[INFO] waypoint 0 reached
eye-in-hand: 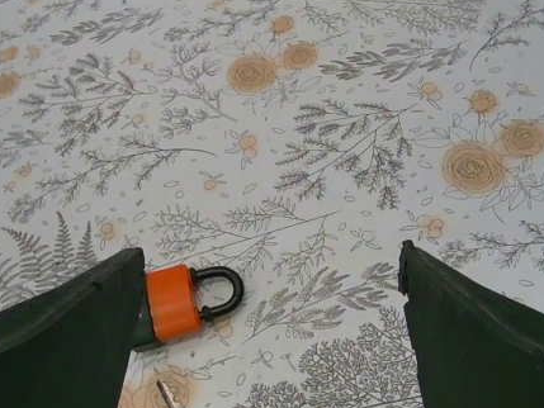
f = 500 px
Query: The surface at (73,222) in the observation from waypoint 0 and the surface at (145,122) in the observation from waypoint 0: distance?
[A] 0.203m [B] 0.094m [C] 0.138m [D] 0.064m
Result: [B]
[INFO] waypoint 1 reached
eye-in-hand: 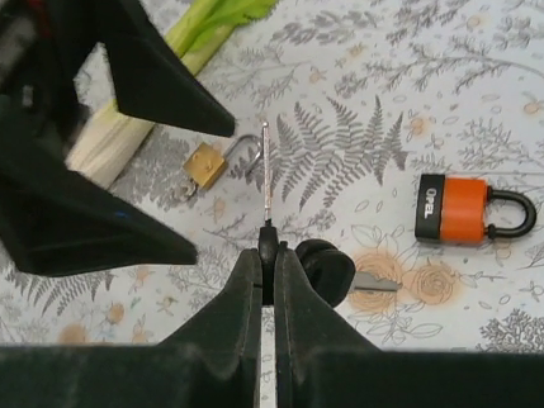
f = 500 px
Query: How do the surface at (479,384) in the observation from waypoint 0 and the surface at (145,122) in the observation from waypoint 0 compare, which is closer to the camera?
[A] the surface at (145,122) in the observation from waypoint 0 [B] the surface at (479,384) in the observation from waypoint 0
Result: [B]
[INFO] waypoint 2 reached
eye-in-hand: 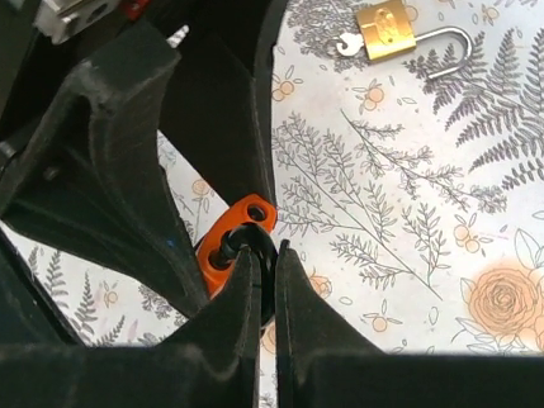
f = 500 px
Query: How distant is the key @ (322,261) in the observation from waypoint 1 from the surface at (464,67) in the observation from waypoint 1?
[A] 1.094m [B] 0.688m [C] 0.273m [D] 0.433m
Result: [C]
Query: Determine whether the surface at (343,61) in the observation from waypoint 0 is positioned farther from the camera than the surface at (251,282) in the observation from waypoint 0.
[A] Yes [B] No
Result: [A]
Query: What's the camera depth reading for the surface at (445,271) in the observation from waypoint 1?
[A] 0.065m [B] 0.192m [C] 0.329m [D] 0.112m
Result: [C]
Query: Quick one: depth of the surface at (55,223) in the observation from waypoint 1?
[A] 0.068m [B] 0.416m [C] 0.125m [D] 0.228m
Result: [D]
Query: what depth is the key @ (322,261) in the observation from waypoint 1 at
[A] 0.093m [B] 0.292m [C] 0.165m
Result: [C]
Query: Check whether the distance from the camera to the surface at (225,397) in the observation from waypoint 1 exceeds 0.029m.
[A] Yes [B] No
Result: [A]
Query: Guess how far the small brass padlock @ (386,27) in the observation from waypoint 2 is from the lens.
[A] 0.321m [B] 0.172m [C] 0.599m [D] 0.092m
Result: [A]
